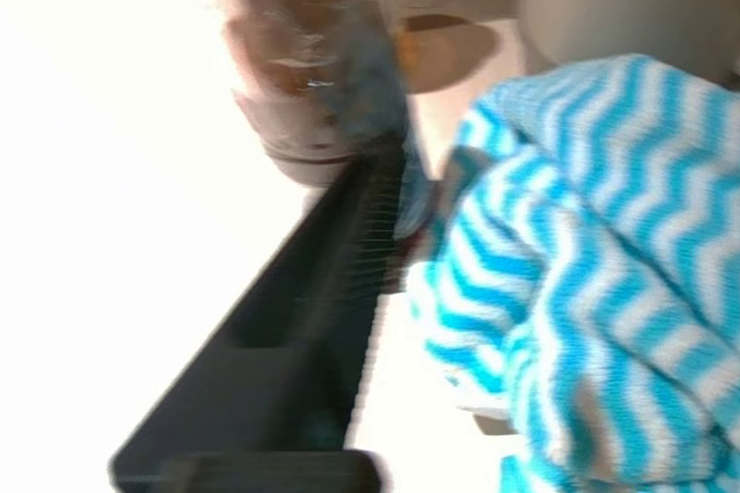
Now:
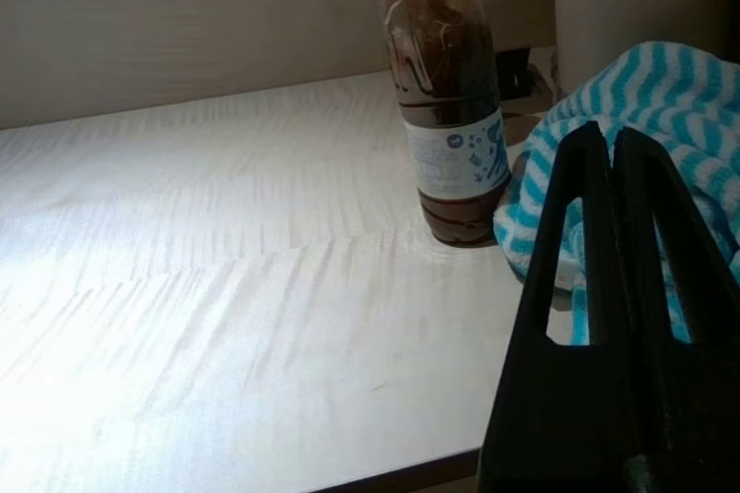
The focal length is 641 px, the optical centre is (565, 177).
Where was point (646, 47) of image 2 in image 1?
[654, 73]
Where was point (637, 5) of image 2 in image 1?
out of view
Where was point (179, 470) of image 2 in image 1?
out of view
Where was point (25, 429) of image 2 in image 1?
out of view
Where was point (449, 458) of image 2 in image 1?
out of view
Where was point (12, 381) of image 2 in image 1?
out of view
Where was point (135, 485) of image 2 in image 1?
out of view
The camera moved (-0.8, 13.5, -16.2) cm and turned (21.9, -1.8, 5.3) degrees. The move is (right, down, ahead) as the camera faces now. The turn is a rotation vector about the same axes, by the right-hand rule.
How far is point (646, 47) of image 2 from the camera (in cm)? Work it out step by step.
Same point in image 1: (654, 73)
Lens distortion: small
Corrected for the turn = (654, 73) rotated by (-21.9, 1.8, -5.3) degrees = (677, 312)
Parallax in y = 312 - 47 = 265 px
Pixels from centre = 312 - 177 = 135 px
Depth = (focal length * move down - pixels from centre * move ahead) / parallax = (641 * 13.5 - 135 * (-16.2)) / 265 = (8653.5 - (-2187)) / 265 = 10840.5 / 265 = 40.9 cm
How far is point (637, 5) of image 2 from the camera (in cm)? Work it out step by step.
Same point in image 1: out of view, so can't triangulate
Depth: about 46.2 cm
